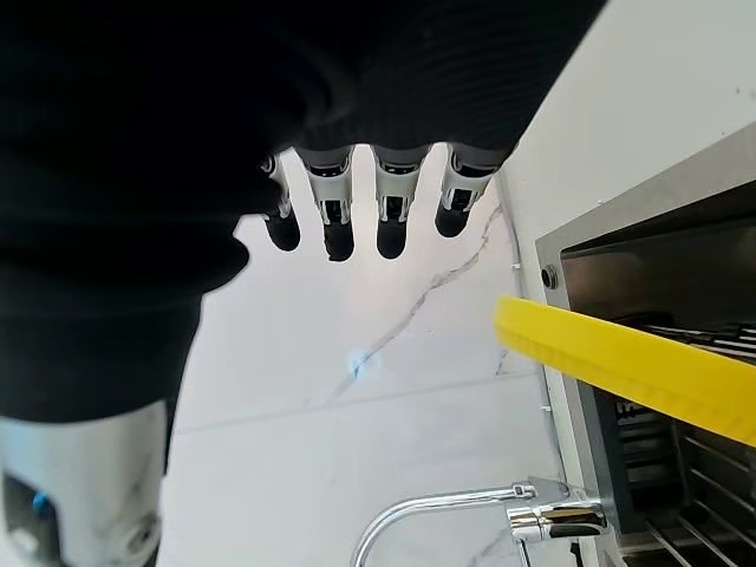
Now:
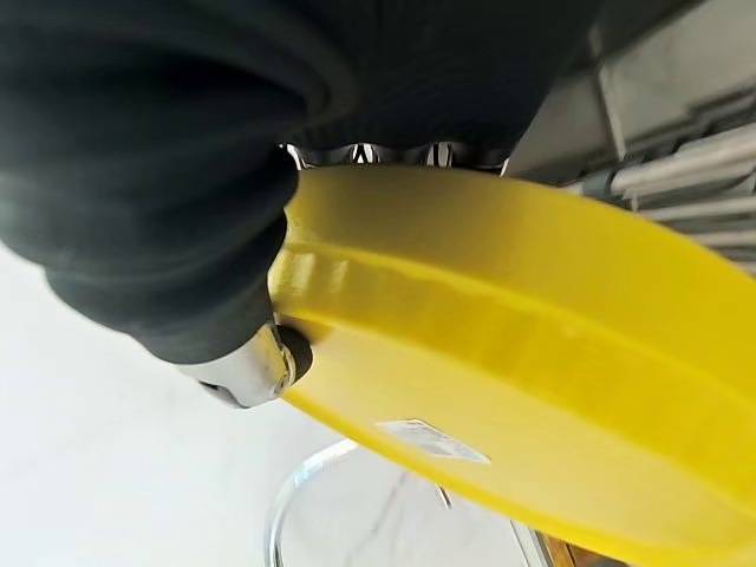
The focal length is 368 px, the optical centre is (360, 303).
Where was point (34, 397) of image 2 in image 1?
[202, 375]
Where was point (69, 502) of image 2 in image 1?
[199, 464]
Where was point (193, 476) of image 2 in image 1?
[293, 477]
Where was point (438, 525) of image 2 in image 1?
out of view
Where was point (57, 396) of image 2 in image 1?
[217, 379]
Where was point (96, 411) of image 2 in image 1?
[239, 399]
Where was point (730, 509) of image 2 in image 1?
out of view
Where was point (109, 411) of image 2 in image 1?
[248, 402]
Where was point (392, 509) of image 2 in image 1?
out of view
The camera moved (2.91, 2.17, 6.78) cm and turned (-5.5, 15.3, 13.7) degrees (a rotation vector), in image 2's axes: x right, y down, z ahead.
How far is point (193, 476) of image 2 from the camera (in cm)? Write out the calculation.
In image 1: (293, 477)
Lens distortion: small
Corrected for the turn = (293, 477) rotated by (5.5, -15.3, -13.7) degrees = (232, 469)
Shift in x = 232 - 193 = 39 px
Pixels from centre = 232 - 360 = -128 px
Depth = (focal length * move right - pixels from centre * move ahead) / shift = (368 * 2.91 - (-128) * 6.78) / 39 = (1070.88 - (-867.84)) / 39 = 1938.72 / 39 = 49.7 cm
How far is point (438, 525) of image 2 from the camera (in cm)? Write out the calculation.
In image 1: out of view, so can't triangulate
Depth by eye ~ 57.2 cm
